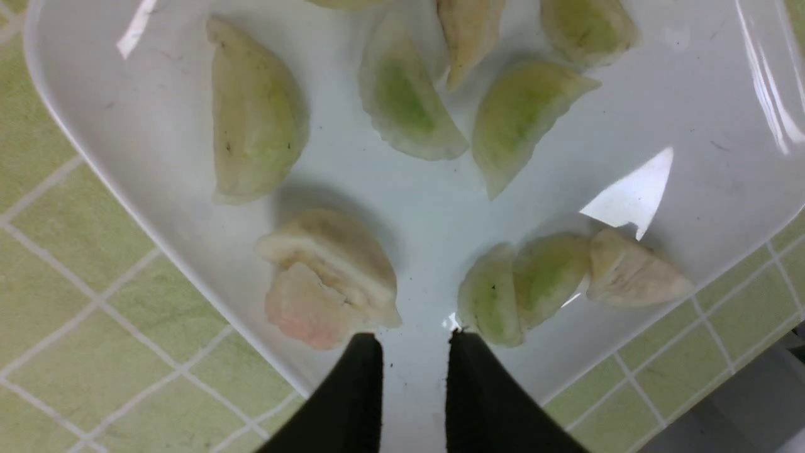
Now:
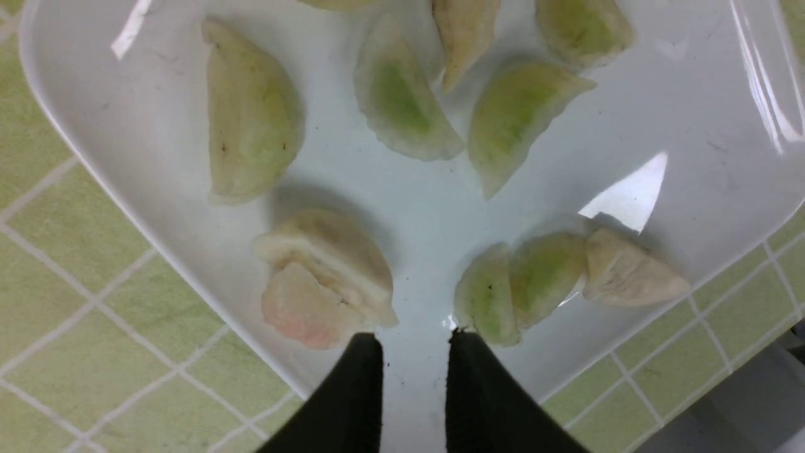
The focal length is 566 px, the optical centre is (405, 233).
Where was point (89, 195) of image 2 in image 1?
[93, 195]
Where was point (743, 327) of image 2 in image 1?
[746, 327]
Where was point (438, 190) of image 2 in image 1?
[442, 190]
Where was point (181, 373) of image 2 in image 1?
[184, 373]
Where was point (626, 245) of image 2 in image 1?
[630, 245]
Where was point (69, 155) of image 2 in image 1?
[73, 154]
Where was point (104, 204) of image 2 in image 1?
[107, 204]
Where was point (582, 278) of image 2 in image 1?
[586, 278]
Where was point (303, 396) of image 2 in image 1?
[305, 396]
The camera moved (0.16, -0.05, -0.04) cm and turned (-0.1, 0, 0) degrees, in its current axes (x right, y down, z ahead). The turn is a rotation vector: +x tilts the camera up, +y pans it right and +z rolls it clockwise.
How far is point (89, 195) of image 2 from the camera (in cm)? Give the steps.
In image 1: (93, 195)
Lens distortion: small
Corrected for the turn = (93, 195) rotated by (0.1, 0, 0) degrees = (93, 194)
Shift in x = 93 - 89 = 4 px, too small to triangulate
Depth ~ 19.1 cm
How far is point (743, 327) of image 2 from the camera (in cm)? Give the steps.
In image 1: (746, 327)
Lens distortion: small
Corrected for the turn = (746, 327) rotated by (0.1, 0, 0) degrees = (746, 326)
Shift in x = 746 - 743 = 3 px, too small to triangulate
Depth ~ 29.9 cm
